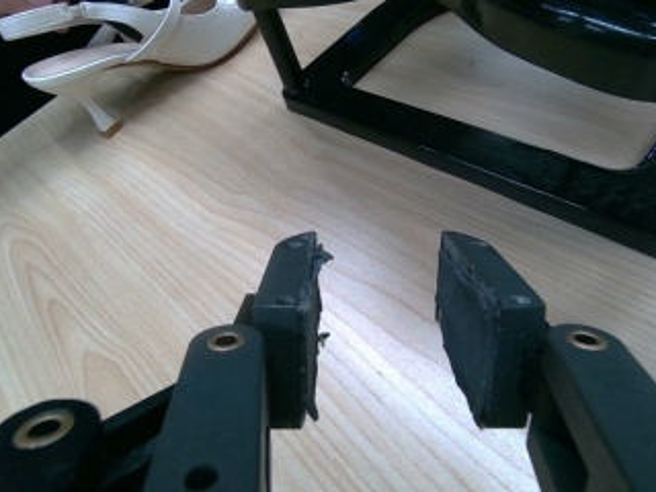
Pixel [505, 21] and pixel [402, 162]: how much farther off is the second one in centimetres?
approximately 12.1 cm
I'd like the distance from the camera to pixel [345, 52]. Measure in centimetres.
approximately 33.0 cm
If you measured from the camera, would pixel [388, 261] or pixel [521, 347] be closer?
pixel [521, 347]
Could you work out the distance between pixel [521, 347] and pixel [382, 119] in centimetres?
approximately 22.4 cm
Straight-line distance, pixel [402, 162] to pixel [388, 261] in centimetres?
approximately 6.9 cm
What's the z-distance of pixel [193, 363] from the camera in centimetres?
approximately 6.5 cm
